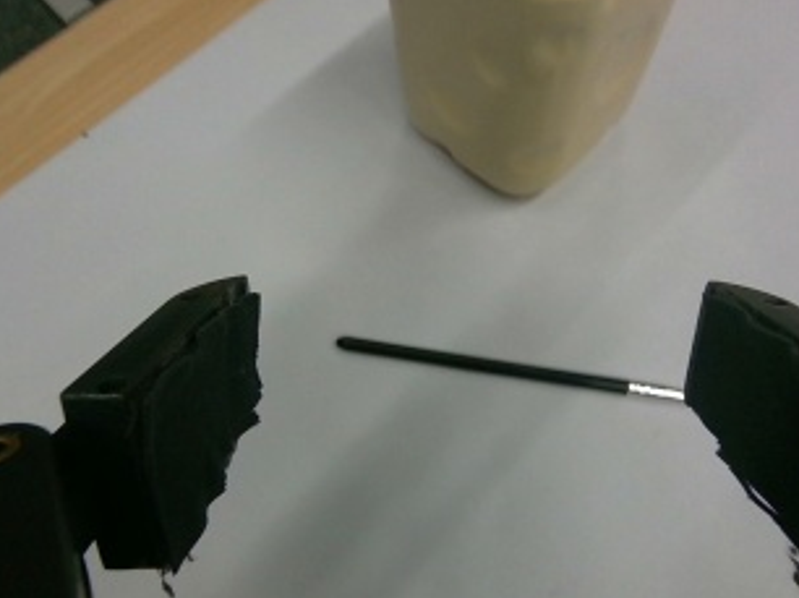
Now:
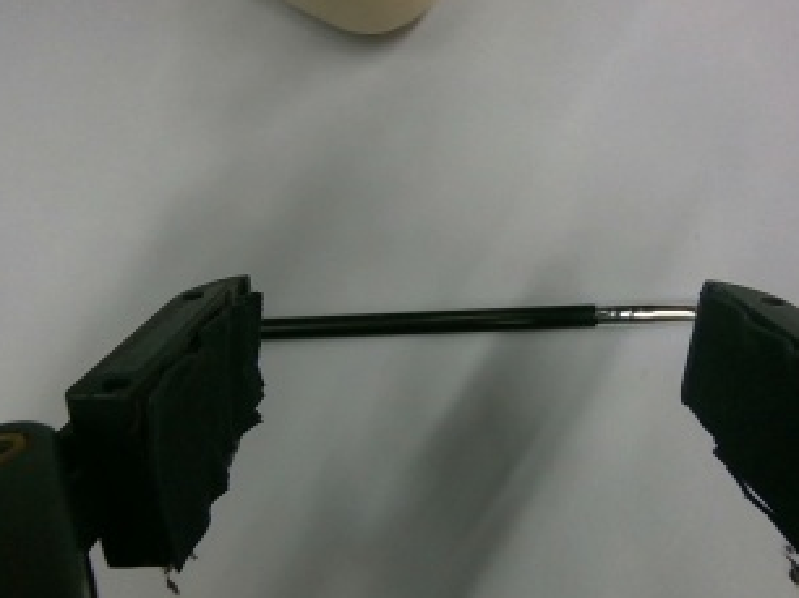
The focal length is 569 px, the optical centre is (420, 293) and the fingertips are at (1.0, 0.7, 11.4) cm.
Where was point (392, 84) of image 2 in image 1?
[519, 225]
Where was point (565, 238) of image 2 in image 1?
[616, 335]
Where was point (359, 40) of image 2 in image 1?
[502, 199]
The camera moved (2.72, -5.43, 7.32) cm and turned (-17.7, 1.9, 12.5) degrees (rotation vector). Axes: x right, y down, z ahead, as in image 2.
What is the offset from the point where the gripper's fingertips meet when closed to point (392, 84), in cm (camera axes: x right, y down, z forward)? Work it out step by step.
Same point in image 1: (519, 225)
Lens distortion: small
Corrected for the turn = (519, 225) rotated by (17.7, -1.9, -12.5) degrees = (469, 15)
Shift in x = 469 - 392 = 77 px
Pixels from centre = 469 - 420 = 49 px
Depth = (focal length * move right - pixels from centre * move ahead) / shift = (569 * 2.72 - 49 * 7.32) / 77 = (1547.68 - 358.68) / 77 = 1189 / 77 = 15.4 cm
Right of the camera = (x - centre x) * depth / focal length = (392 - 420) * 15.4 / 569 = -0.8 cm
Down from the camera = (y - centre y) * depth / focal length = (84 - 293) * 15.4 / 569 = -5.7 cm
Offset = (right, down, depth) - fingertips = (-0.8, -5.7, 15.4) - (1.0, 0.7, 11.4) = (-1.8, -6.4, 4.0) cm
Between the fingers? no
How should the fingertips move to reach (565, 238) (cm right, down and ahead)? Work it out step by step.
Same point in image 1: (616, 335)
Lens distortion: small
Corrected for the turn = (616, 335) rotated by (17.7, -1.9, -12.5) degrees = (587, 115)
Shift in y = 115 - 238 = -123 px
Pixels from centre = 115 - 293 = -178 px
Depth = (focal length * move down - pixels from centre * move ahead) / shift = (569 * (-5.43) - (-178) * 7.32) / (-123) = (-3089.67 - (-1302.96)) / (-123) = -1786.71 / (-123) = 14.5 cm
Right of the camera = (x - centre x) * depth / focal length = (565 - 420) * 14.5 / 569 = 3.7 cm
Down from the camera = (y - centre y) * depth / focal length = (238 - 293) * 14.5 / 569 = -1.4 cm
Offset = (right, down, depth) - fingertips = (3.7, -1.4, 14.5) - (1.0, 0.7, 11.4) = (2.7, -2.1, 3.1) cm
Between the fingers? no
